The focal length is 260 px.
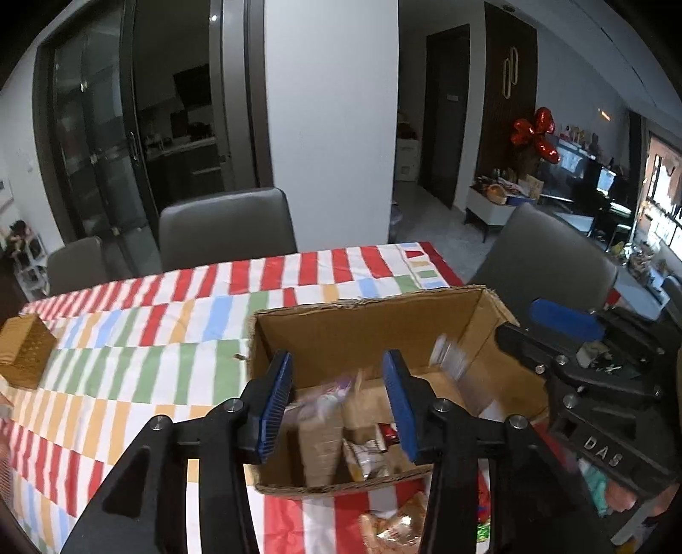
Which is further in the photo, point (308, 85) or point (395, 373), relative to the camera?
point (308, 85)

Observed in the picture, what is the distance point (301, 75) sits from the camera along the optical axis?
2.763 feet

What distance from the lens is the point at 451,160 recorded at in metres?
2.40

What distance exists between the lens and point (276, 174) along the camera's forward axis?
1.14 meters

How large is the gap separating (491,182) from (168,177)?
3.60 metres

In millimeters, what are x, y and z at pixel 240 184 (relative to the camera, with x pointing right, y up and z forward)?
(-547, 593, 1323)

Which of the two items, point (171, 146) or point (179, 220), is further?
point (171, 146)

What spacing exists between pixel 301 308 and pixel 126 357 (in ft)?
1.23

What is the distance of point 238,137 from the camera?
1116 millimetres

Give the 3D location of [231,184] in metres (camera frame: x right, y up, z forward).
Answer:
(-0.629, 0.622, 1.372)

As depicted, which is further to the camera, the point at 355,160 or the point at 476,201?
the point at 476,201

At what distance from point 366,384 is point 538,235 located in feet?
2.00

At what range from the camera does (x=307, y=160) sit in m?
1.12

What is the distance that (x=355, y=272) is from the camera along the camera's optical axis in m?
0.51

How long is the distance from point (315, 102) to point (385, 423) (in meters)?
1.20

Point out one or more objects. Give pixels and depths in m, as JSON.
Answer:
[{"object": "snacks", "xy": [366, 459], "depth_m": 0.236}, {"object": "cardboard box", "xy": [366, 323], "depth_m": 0.243}]

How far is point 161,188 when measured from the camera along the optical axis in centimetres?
257.7

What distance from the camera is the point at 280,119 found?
38.10 inches
